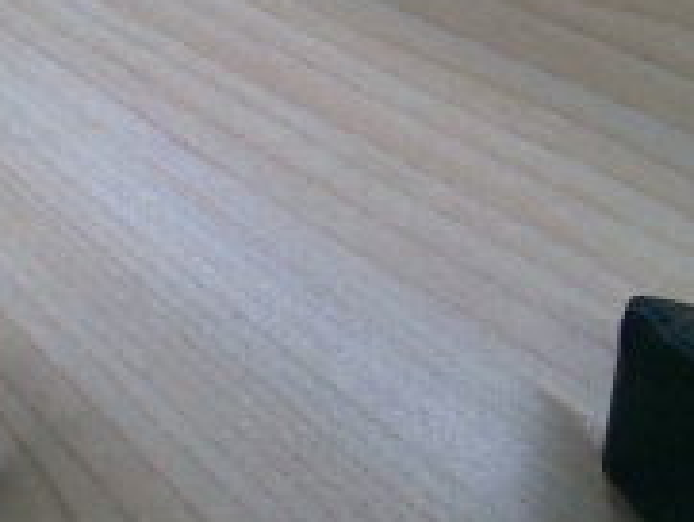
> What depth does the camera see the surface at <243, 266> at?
~12.0 centimetres.
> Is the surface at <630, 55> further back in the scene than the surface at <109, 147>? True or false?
True.
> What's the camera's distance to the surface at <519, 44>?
~14.6 centimetres.
